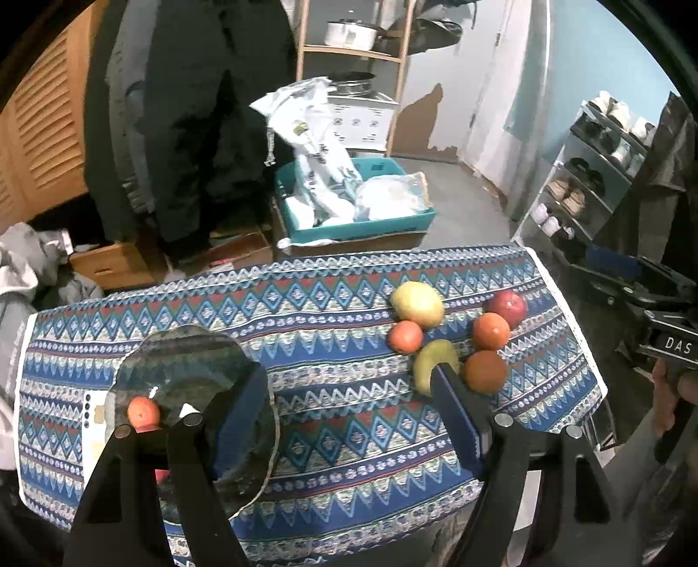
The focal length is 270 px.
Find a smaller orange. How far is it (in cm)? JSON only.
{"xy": [405, 337], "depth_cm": 34.1}
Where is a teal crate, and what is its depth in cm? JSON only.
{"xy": [369, 168], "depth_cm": 72.0}
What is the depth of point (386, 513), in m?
0.22
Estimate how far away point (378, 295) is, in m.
0.41
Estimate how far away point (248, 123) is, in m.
0.44
